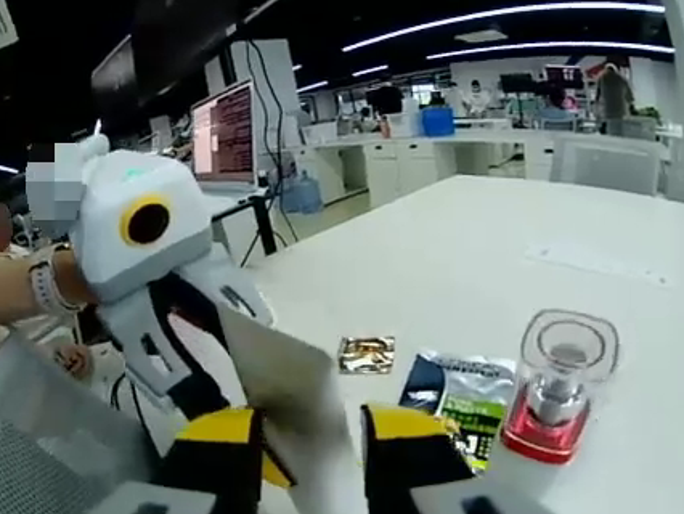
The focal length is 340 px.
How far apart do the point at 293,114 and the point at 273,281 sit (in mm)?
3959

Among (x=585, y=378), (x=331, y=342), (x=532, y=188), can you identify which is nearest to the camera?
(x=585, y=378)

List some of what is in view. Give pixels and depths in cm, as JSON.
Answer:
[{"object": "sachet", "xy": [463, 392], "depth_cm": 27.6}, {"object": "tube", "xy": [293, 416], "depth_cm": 10.5}, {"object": "pump bottle", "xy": [556, 392], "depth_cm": 9.7}, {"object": "small gold packet", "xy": [365, 354], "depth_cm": 36.1}]

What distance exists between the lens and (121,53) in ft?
3.54

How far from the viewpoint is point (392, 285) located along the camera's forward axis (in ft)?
1.63

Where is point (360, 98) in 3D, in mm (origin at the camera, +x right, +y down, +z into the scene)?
(347, -2644, 5218)

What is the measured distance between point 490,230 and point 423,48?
217.29 inches

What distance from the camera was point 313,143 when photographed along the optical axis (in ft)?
11.91

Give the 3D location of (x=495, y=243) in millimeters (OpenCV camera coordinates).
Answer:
(281, -24, 572)

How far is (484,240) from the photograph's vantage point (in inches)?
23.30

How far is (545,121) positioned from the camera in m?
3.20

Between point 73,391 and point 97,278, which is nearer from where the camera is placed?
point 97,278

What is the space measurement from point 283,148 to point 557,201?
12.080ft

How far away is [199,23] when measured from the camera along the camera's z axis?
18.60 inches

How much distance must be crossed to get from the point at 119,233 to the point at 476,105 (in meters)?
5.56

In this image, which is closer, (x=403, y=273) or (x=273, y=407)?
(x=273, y=407)

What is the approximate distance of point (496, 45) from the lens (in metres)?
4.37

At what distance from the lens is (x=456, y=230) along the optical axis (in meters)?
0.66
